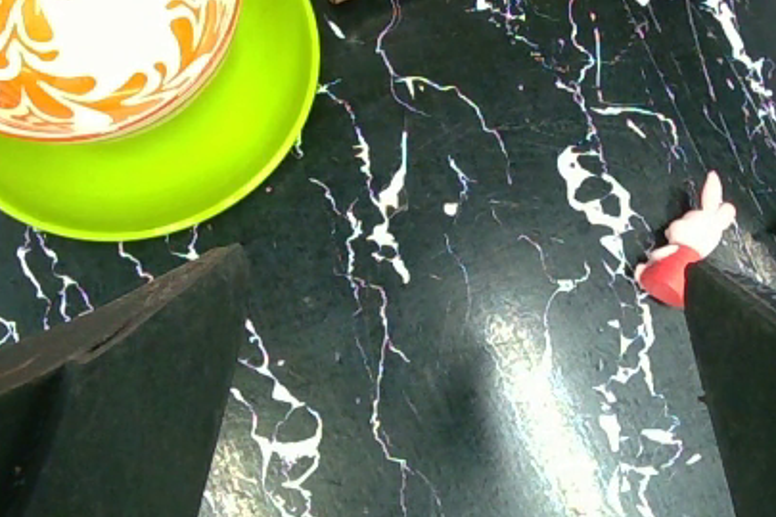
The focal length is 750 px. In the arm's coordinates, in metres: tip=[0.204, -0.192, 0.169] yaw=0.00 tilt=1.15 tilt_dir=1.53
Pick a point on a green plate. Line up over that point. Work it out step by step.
Green plate: pixel (152, 182)
Where the gripper would land: (430, 334)
Error right in the picture ≈ -0.115 m
Error up in the picture ≈ 0.057 m
Picture right, in the arm's axes = (cos(yaw), sin(yaw)) = (cos(0.00), sin(0.00)) = (1.000, 0.000)
Picture up, in the arm's axes = (-sin(yaw), cos(yaw)) = (0.000, 1.000)
Move = error right × picture right + error up × picture up = -0.115 × (1.000, 0.000) + 0.057 × (0.000, 1.000) = (-0.115, 0.057) m
Target = tip + move = (0.204, -0.192) + (-0.115, 0.057) = (0.089, -0.135) m
Distance to move = √((-0.115)² + 0.057²) = 0.128 m
Lined up before moving (within 0.02 m)? 0.128 ≥ 0.02, so no
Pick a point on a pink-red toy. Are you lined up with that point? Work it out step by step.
Pink-red toy: pixel (696, 234)
Where the gripper would land: (430, 334)
Error right in the picture ≈ 0.107 m
Error up in the picture ≈ 0.041 m
Picture right, in the arm's axes = (cos(yaw), sin(yaw)) = (cos(0.00), sin(0.00)) = (1.000, 0.000)
Picture up, in the arm's axes = (-sin(yaw), cos(yaw)) = (0.000, 1.000)
Move = error right × picture right + error up × picture up = 0.107 × (1.000, 0.000) + 0.041 × (0.000, 1.000) = (0.107, 0.041) m
Target = tip + move = (0.204, -0.192) + (0.107, 0.041) = (0.311, -0.151) m
Distance to move = √(0.107² + 0.041²) = 0.115 m
Lined up (within 0.02 m)? 0.115 ≥ 0.02, so no
